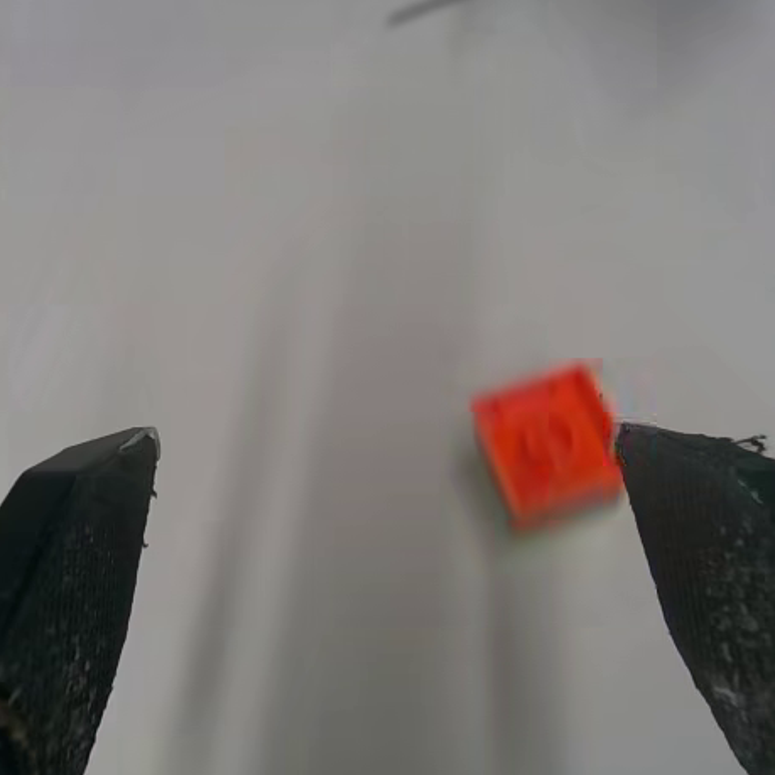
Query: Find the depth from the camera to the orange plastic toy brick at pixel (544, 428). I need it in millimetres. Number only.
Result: 164
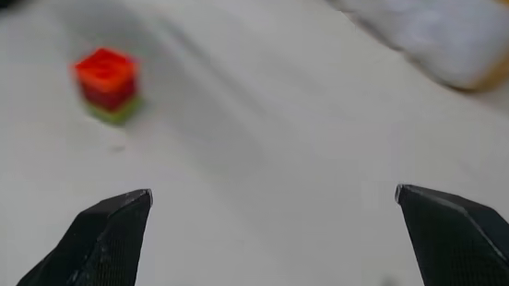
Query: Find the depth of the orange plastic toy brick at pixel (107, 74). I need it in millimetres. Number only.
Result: 241
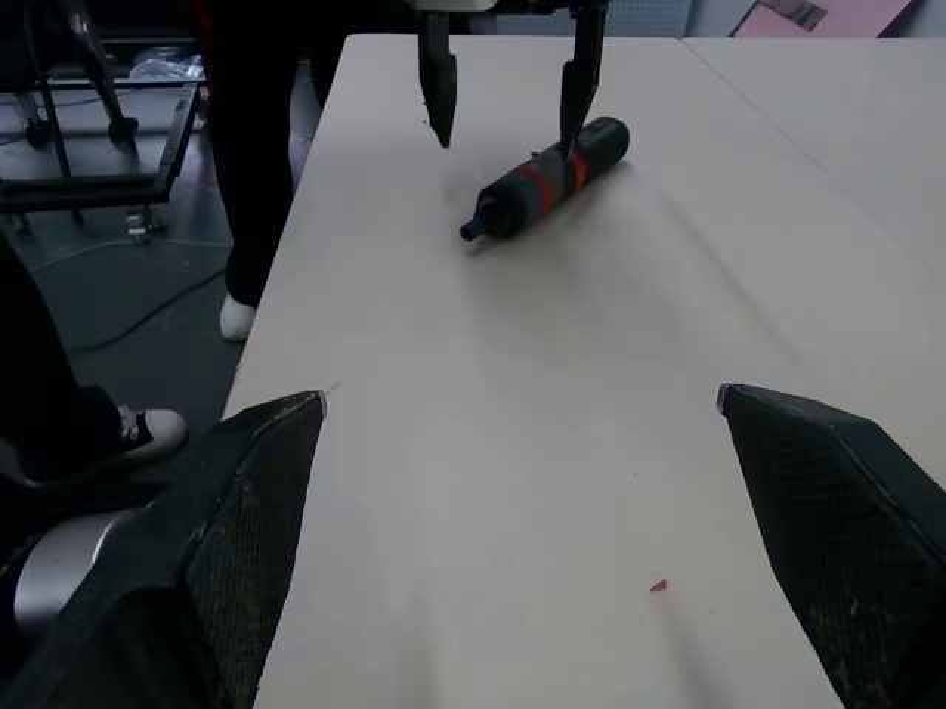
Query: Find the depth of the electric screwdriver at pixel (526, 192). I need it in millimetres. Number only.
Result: 326
